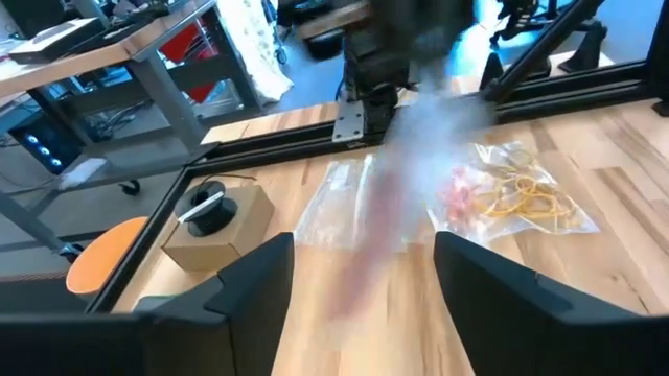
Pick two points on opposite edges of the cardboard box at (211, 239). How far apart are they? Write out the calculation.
Physical span ~ 14.0 cm
Edges: (178, 264), (267, 199)
Apparent span = sqrt((267 - 178)**2 + (264 - 199)**2) = 110 px
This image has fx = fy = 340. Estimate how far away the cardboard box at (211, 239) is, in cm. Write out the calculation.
Depth = focal length * physical span / apparent span = 340 * 14.0 / 110 = 43.3 cm
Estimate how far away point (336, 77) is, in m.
2.885
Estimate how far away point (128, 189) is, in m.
2.355
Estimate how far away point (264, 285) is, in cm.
7.4
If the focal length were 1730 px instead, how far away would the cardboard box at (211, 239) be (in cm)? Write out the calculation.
Depth = focal length * physical span / apparent span = 1730 * 14.0 / 110 = 220.2 cm
